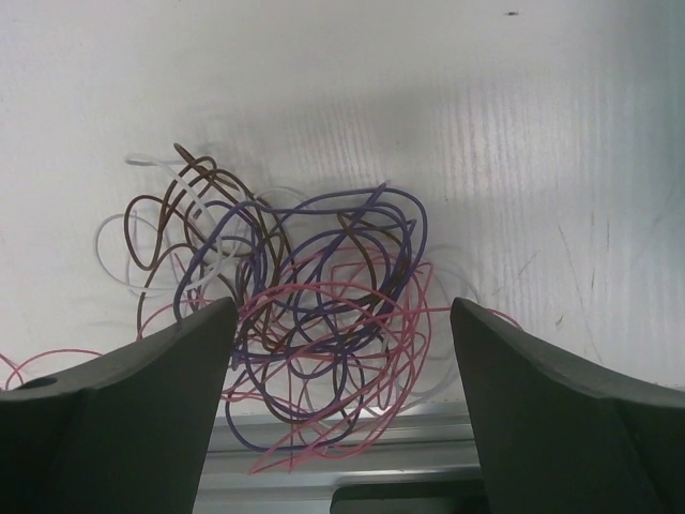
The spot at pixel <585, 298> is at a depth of 20.0 cm.
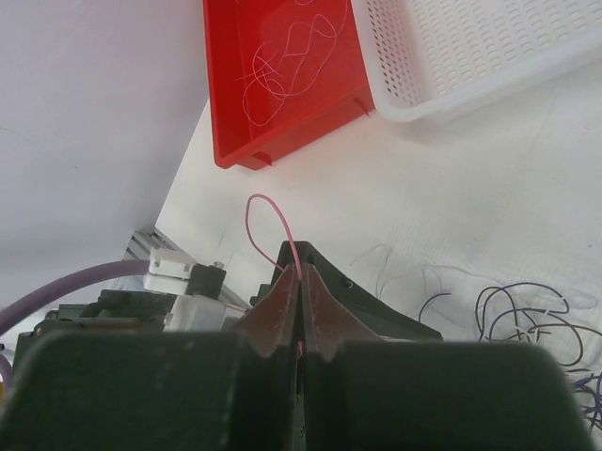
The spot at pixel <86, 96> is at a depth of 64.6 cm.
